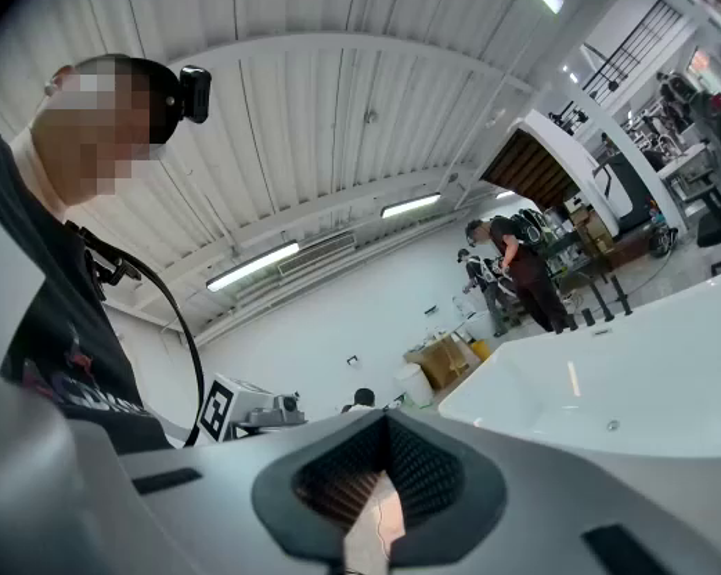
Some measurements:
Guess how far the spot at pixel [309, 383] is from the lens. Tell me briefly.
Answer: Its depth is about 301 cm.
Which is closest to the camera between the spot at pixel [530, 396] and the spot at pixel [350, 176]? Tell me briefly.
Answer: The spot at pixel [530, 396] is closer.
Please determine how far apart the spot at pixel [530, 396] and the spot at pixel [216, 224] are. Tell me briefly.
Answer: About 296 cm, straight-line.
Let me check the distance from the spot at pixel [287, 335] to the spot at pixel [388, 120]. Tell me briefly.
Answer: About 318 cm apart.
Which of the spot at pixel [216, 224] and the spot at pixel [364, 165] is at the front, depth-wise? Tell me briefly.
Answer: That would be the spot at pixel [216, 224].
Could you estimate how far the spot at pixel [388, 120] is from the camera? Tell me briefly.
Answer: The spot at pixel [388, 120] sits about 183 cm away.
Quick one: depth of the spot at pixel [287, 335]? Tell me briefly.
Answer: Around 326 cm.
